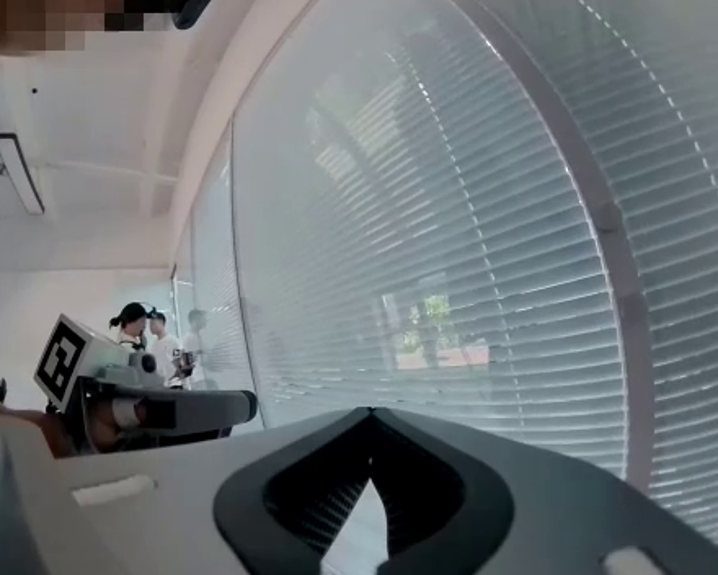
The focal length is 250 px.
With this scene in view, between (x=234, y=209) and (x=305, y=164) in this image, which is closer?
(x=305, y=164)

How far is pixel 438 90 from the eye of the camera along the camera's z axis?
370 mm

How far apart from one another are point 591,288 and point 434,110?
0.39 meters

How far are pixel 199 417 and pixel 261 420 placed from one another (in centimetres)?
90.5

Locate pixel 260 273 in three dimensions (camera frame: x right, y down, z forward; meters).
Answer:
(-0.346, -0.049, 0.843)

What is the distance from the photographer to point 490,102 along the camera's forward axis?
308 mm

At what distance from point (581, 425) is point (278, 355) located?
30.65 inches

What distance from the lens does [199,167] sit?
1675mm

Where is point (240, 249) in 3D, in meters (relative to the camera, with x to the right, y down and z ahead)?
(-0.489, -0.159, 0.974)

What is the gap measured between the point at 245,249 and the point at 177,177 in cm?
269.6

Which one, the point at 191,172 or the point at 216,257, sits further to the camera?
the point at 191,172

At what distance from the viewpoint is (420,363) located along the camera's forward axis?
420 millimetres

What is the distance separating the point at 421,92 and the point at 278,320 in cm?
70.5

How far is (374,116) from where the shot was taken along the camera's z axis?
18.84 inches

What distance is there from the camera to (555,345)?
267 mm

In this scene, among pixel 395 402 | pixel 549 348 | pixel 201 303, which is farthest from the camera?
pixel 201 303

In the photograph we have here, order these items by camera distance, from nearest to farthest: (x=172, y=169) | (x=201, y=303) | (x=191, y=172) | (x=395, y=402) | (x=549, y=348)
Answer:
(x=549, y=348) → (x=395, y=402) → (x=201, y=303) → (x=191, y=172) → (x=172, y=169)

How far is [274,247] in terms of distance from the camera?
2.509 feet

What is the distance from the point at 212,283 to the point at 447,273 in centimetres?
131.3

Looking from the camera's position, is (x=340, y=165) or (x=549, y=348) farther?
(x=340, y=165)

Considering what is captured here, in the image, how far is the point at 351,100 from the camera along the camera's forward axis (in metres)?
0.53

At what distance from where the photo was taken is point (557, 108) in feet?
0.78

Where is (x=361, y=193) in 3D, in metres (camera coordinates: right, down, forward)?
(0.004, -0.201, 0.510)
